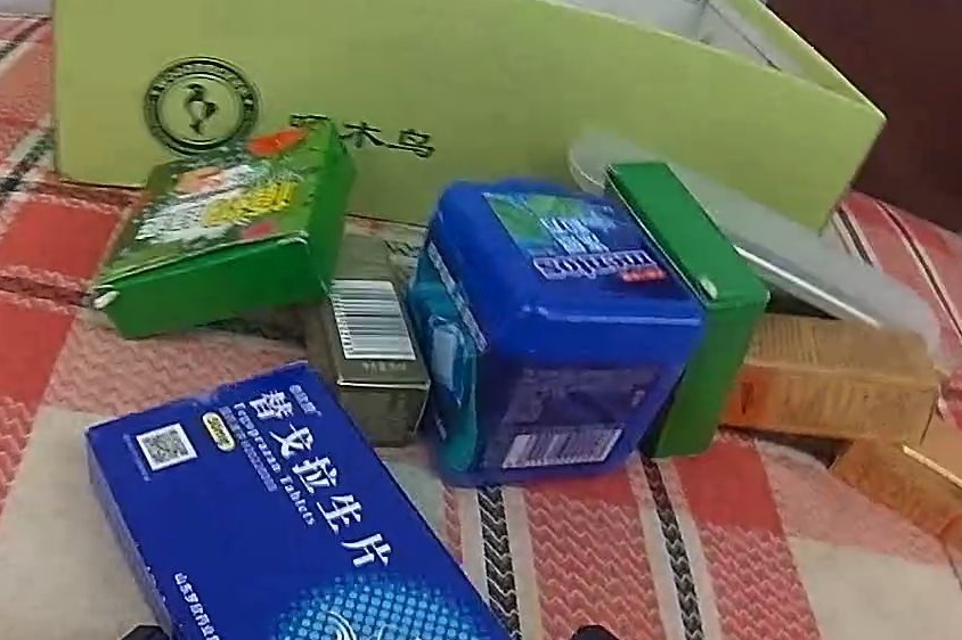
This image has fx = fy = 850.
(1) Which side edge of the frame is the green carton located at 675,221 closest to: left or right?
A: left
B: right
Solution: B
(2) Would lifting the green packet located at 231,231 straight up in the picture leave it on the left side of the image?
A: no
B: yes
Solution: B
